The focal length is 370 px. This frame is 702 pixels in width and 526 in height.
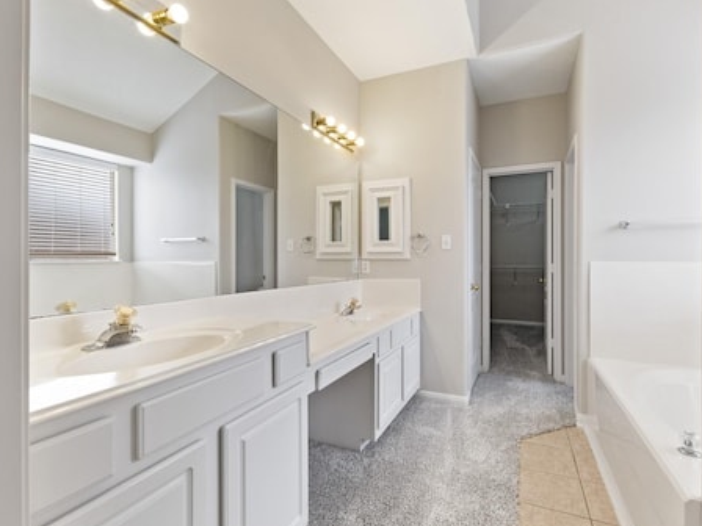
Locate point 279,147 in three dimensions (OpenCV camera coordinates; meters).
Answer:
(-0.39, -0.65, 2.12)

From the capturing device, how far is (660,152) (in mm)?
2146

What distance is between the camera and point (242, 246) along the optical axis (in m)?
1.86

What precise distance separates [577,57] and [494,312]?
153 inches

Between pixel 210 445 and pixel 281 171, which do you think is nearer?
pixel 210 445

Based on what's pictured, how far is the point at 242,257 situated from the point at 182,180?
45cm

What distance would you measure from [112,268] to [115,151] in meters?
0.42

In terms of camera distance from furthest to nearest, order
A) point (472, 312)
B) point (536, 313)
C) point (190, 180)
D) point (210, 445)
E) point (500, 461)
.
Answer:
point (536, 313) > point (472, 312) > point (500, 461) > point (190, 180) > point (210, 445)

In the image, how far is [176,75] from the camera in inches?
60.6

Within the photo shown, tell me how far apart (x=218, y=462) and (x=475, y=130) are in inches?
123

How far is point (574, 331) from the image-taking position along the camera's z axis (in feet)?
8.74

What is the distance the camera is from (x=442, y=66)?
2713 mm

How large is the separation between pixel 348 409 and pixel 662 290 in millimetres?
2047

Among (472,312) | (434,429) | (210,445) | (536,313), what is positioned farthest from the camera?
(536,313)

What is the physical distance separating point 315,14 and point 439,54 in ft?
3.02

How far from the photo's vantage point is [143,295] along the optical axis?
1430mm

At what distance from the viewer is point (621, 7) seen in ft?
7.36

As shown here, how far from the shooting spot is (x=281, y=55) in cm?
212

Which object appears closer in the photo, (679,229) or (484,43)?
(679,229)

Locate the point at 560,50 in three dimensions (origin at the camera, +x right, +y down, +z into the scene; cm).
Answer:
(155, -157, 258)

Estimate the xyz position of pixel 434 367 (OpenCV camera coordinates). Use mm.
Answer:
(656, 793, 2782)

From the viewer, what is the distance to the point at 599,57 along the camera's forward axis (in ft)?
7.51

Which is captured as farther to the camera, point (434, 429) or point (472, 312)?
point (472, 312)
